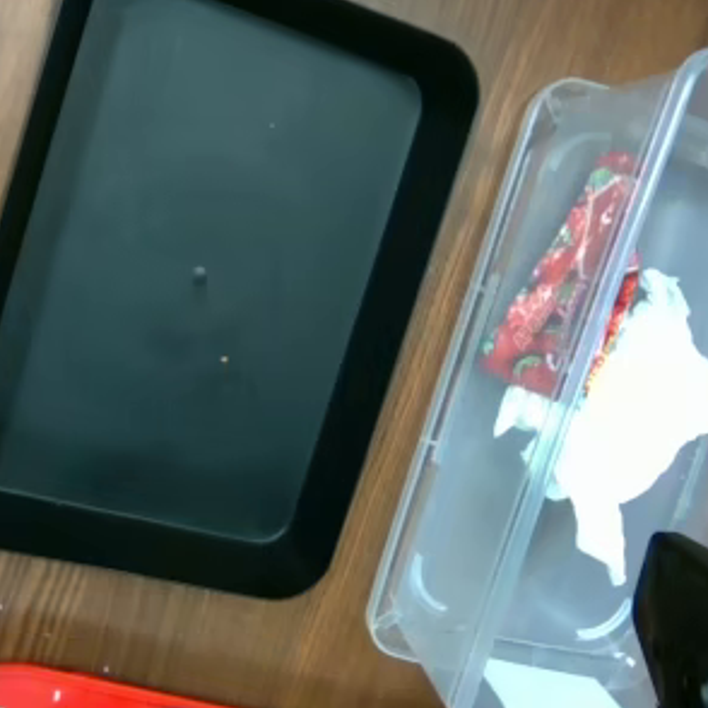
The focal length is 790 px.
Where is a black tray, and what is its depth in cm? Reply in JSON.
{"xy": [249, 124], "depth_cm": 37.4}
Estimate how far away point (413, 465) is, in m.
0.418
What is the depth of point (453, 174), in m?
0.392
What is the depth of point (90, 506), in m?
0.381
